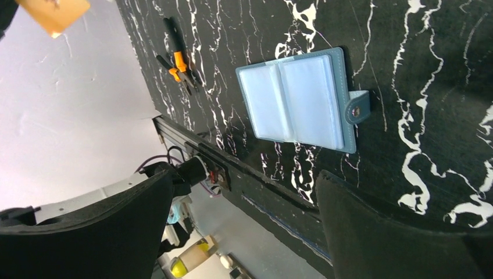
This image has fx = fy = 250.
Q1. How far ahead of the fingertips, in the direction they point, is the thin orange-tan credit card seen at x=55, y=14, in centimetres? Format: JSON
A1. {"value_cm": 19.3}

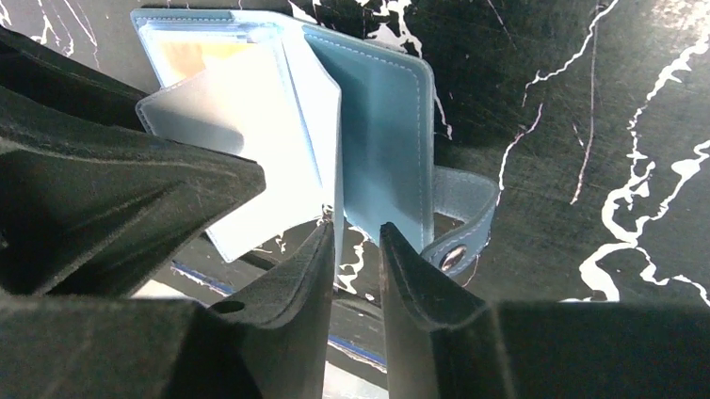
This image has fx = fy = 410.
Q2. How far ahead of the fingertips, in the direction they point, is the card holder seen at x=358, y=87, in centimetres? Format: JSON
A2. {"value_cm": 2.9}

